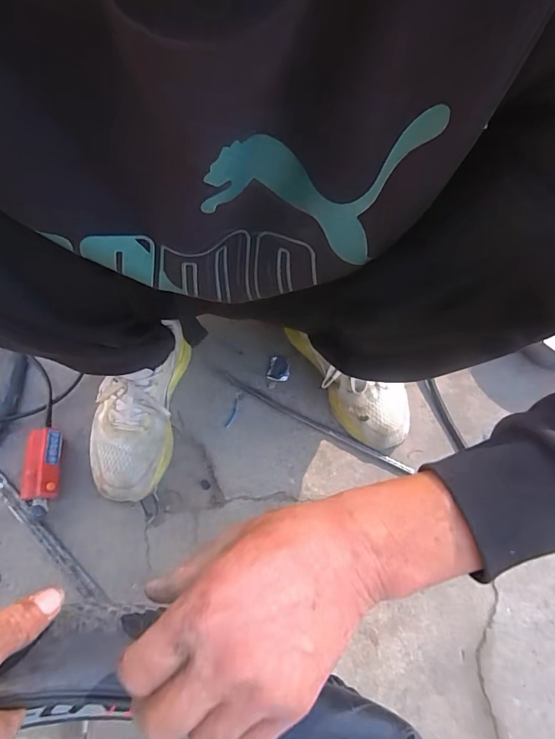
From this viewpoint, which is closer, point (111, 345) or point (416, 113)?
point (416, 113)

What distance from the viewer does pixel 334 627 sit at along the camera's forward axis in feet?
0.680

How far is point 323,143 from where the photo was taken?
0.685 feet

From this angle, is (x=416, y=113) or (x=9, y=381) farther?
(x=9, y=381)

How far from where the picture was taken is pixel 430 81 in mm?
177

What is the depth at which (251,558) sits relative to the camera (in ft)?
0.704

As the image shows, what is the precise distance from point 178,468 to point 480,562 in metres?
0.464

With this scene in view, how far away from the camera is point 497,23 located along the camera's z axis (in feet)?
0.517

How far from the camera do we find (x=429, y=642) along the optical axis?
1.688 feet

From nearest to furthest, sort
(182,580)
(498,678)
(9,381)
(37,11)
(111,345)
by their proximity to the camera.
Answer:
(37,11) → (182,580) → (111,345) → (498,678) → (9,381)

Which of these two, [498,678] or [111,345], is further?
[498,678]

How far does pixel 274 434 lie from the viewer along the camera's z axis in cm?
61.6

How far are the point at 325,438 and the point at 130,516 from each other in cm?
28.5

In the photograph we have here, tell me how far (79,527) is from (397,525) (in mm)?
476

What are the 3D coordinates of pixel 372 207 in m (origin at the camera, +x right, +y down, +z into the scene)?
(0.050, -0.085, 0.223)

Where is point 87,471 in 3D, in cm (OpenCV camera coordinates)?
(-26.0, 14.0, 58.5)

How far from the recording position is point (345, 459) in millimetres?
609

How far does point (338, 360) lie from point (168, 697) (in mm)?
356

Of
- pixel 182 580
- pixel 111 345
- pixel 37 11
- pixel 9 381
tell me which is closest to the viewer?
pixel 37 11

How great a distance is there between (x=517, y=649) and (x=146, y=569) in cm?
45.9

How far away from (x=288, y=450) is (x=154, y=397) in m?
0.199

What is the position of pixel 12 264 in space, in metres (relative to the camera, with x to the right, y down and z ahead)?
(-0.186, -0.074, 0.301)

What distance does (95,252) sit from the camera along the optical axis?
10.42 inches
